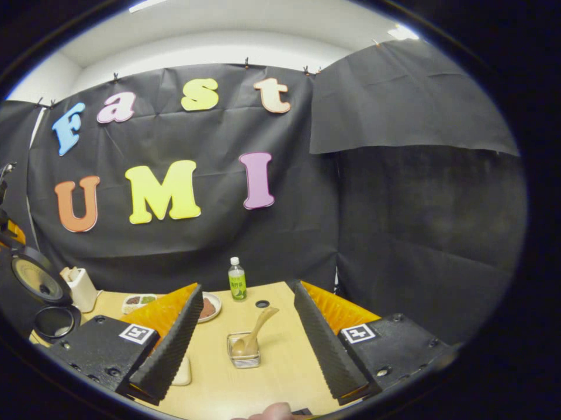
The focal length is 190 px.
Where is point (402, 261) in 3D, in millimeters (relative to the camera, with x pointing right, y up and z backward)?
(561, -246, -675)

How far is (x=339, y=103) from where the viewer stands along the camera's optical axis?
856 millimetres

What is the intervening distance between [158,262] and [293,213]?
75.0 cm

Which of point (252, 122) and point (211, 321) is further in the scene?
point (252, 122)

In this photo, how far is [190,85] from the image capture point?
73.5 cm

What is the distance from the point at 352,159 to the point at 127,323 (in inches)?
42.02

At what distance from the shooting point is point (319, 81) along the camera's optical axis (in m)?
0.943

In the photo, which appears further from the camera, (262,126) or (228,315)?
(262,126)

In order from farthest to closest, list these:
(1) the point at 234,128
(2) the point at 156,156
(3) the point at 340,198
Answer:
1. (3) the point at 340,198
2. (1) the point at 234,128
3. (2) the point at 156,156

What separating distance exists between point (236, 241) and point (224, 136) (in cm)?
60.6

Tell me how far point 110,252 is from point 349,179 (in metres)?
1.310

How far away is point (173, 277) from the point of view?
753mm

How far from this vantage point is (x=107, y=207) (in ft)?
1.947

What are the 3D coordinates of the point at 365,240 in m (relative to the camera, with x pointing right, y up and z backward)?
(0.447, -0.170, -0.890)

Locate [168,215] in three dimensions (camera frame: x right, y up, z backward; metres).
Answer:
(-0.514, -0.028, -0.756)

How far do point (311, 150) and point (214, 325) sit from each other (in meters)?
1.025

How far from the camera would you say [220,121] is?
0.834 m

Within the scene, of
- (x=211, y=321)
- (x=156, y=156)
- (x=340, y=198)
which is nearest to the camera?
(x=211, y=321)

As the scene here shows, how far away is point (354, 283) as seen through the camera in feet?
3.069

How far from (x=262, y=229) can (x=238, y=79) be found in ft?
3.406

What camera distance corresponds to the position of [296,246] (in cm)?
100.5

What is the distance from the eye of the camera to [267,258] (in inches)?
37.63

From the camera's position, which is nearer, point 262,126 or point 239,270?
point 239,270
